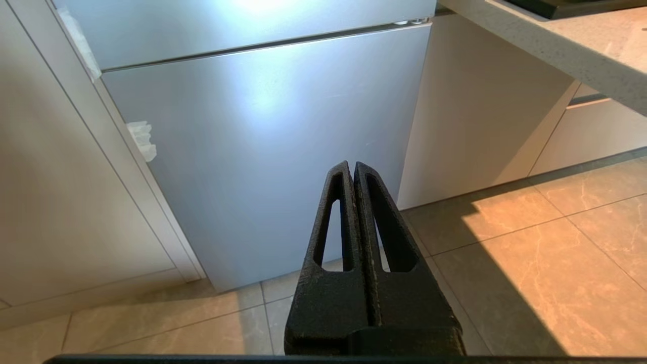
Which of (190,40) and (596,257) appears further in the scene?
(596,257)

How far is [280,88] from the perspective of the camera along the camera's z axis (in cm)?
65.0

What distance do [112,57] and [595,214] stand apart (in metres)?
1.613

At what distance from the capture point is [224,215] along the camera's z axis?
0.839m

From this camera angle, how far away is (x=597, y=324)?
3.225ft

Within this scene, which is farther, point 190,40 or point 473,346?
point 473,346

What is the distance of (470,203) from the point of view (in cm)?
131.9

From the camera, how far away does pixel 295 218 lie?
93.1 centimetres

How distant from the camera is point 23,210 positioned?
75.9 centimetres

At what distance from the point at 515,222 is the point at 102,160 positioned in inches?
53.19

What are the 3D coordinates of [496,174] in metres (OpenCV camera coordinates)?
(0.638, -0.016, 1.218)

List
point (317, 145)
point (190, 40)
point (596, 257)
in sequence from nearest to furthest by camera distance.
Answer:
point (190, 40), point (317, 145), point (596, 257)

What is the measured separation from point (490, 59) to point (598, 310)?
0.852 meters

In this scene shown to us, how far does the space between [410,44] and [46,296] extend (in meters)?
1.210

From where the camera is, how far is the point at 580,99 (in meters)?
1.076

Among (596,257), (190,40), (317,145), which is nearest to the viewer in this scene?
(190,40)

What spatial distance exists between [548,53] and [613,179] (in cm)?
128.7

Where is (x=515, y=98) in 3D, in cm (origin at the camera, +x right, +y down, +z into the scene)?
(56.5, -23.8, 96.8)

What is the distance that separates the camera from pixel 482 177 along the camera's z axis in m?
1.201

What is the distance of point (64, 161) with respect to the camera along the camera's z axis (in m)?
0.709

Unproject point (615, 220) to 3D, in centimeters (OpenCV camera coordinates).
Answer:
(111.3, 16.1, 124.7)

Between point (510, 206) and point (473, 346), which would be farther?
point (510, 206)

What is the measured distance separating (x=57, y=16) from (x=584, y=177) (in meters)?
1.792
